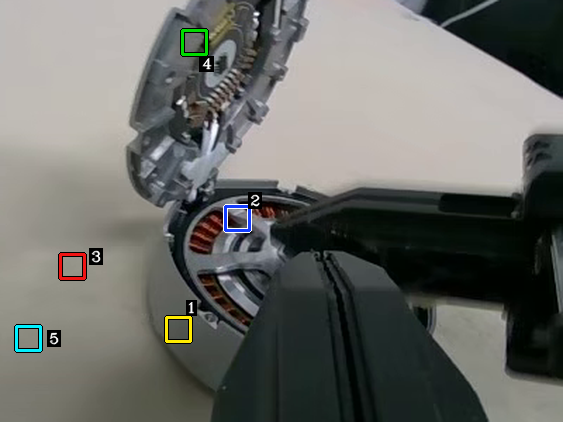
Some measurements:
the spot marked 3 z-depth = 18.5 centimeters
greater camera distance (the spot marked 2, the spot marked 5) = The spot marked 2
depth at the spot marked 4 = 13.7 centimeters
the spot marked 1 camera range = 15.9 centimeters
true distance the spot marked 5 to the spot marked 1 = 4.3 centimeters
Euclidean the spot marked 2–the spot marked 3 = 5.8 centimeters
